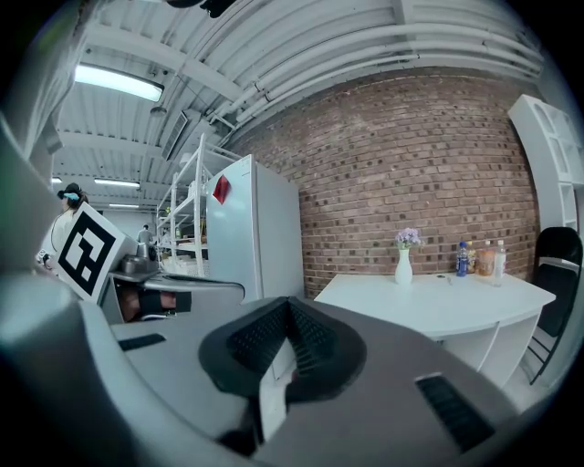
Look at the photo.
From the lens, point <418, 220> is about 0.72 m away.
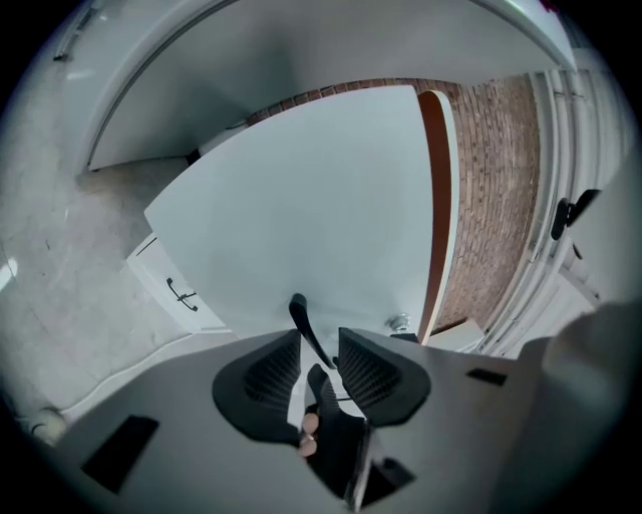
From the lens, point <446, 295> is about 1.08 m away.
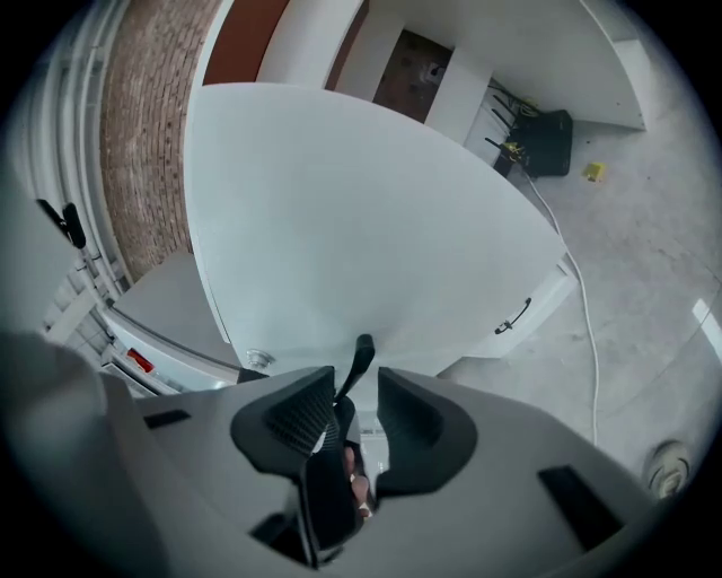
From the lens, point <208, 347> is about 0.44 m away.
